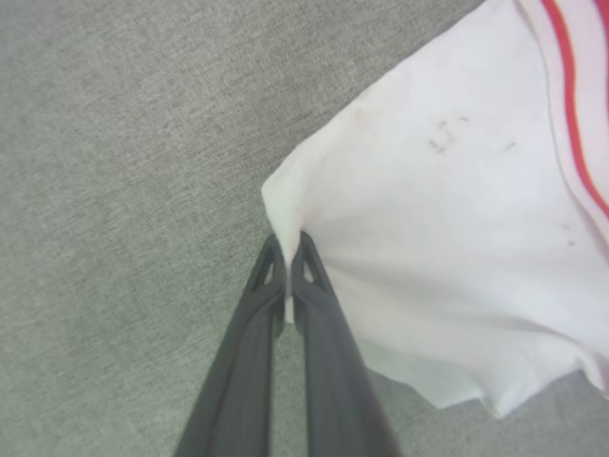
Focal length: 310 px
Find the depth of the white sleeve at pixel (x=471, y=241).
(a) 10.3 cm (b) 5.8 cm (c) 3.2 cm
(a) 10.3 cm
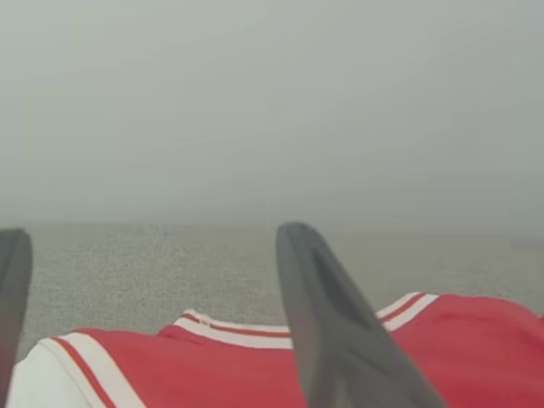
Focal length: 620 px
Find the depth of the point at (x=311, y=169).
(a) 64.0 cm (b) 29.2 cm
(a) 64.0 cm
